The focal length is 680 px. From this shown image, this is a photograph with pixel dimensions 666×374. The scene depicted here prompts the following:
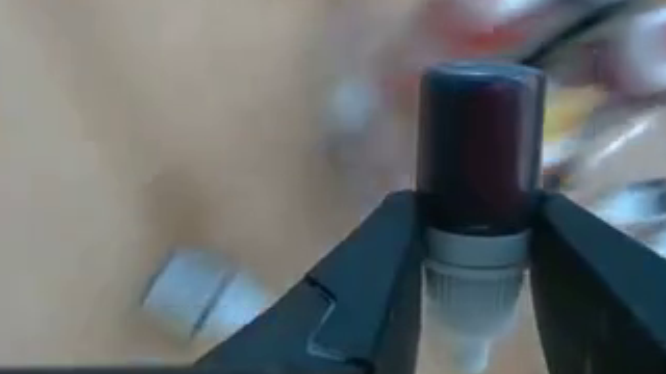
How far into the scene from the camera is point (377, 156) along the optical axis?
0.28m

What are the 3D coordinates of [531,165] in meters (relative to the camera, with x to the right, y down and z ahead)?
(0.029, -0.003, 0.096)

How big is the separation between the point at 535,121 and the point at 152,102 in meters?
0.20

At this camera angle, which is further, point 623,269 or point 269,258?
point 269,258

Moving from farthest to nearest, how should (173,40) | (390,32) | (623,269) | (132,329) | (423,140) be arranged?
1. (390,32)
2. (173,40)
3. (132,329)
4. (423,140)
5. (623,269)

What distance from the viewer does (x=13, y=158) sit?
25.4 centimetres

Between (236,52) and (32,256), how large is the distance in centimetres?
10.4

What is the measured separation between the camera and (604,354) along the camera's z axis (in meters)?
0.07

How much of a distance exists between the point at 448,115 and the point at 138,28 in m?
0.21

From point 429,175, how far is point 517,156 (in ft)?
0.04

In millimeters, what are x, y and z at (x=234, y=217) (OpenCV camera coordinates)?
(-36, 11, 267)

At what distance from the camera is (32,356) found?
0.802ft

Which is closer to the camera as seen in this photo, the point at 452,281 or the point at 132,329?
the point at 452,281

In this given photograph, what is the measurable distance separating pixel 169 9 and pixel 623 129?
214mm

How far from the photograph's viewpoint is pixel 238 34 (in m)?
0.28

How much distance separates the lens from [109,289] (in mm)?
253

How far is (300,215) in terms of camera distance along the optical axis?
273mm

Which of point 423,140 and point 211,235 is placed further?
point 211,235

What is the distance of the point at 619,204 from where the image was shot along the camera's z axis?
0.29m

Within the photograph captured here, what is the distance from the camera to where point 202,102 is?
0.27 meters

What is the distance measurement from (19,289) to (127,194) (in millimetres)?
46

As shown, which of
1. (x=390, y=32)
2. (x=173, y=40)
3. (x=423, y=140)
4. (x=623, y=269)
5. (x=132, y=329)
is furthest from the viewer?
(x=390, y=32)

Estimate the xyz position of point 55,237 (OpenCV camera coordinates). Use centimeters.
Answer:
(-9.5, 1.7, 25.2)
